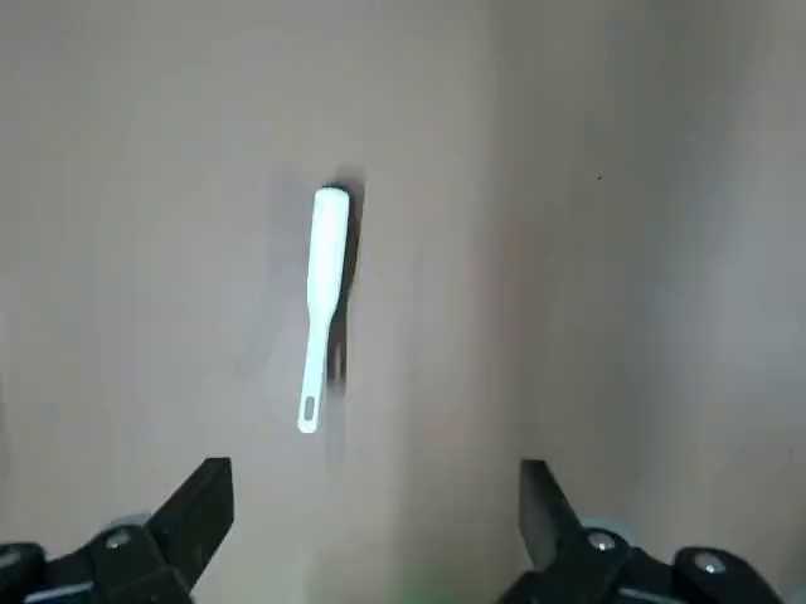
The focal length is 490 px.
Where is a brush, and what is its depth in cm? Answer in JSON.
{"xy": [321, 296], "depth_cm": 56.7}
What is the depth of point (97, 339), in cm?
62.9
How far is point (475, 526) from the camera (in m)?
0.66
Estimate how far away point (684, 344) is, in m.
0.61
